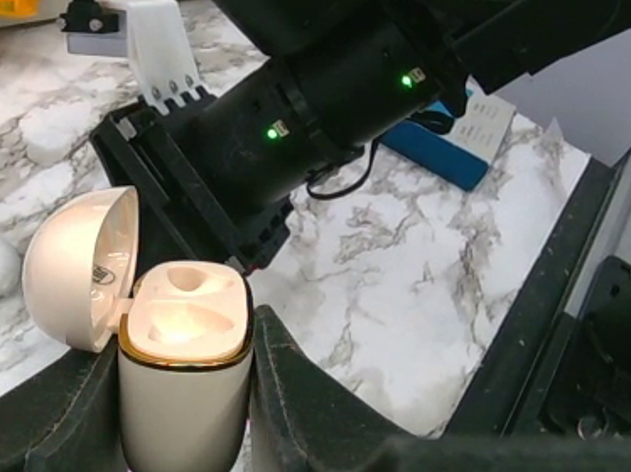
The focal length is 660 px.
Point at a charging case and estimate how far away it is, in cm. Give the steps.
Pixel: (179, 322)
Edges: (75, 201), (238, 453)
Apparent size = sqrt((238 - 75)^2 + (453 - 201)^2) = 300 px
True size ≈ 5.1 cm
Distance from the camera = focal length * true size / apparent size = 660 * 5.1 / 300 = 11.2 cm
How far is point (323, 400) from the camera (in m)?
0.091
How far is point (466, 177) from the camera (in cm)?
54.6
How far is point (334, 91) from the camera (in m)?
0.261
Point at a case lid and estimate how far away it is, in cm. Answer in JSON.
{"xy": [83, 252], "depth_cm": 10.1}
